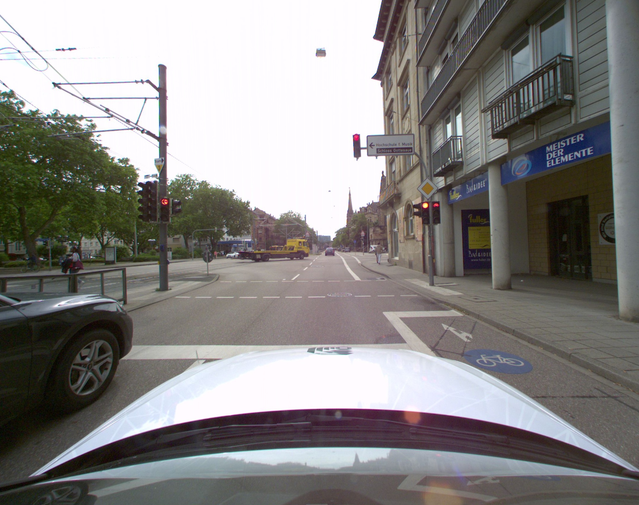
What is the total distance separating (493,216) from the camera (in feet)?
27.4

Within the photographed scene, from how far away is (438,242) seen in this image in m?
12.2

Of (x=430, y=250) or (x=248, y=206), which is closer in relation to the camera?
(x=430, y=250)

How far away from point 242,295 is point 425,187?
7.47 meters

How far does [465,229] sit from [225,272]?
14.3 meters

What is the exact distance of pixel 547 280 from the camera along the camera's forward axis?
31.2 feet

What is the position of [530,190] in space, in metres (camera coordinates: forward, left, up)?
(11.61, -9.26, 2.66)

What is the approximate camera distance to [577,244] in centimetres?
1041

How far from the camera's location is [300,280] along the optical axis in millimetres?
12286

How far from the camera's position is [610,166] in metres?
4.74

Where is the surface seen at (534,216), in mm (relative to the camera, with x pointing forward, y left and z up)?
(11493, -9302, 1524)

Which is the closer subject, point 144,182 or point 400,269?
point 144,182

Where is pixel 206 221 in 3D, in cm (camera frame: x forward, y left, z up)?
(6916, 2863, 771)

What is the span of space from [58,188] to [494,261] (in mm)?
37953

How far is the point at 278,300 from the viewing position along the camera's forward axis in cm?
765

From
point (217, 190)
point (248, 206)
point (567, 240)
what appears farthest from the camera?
point (248, 206)

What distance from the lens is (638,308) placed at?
452 cm

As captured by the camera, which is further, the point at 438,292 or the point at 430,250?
the point at 430,250

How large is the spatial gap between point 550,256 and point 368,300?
8.84m

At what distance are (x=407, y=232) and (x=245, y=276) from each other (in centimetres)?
984

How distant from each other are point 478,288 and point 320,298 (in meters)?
5.14

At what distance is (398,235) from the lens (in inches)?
724

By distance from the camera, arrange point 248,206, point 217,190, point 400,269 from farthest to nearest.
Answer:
point 248,206 > point 217,190 > point 400,269
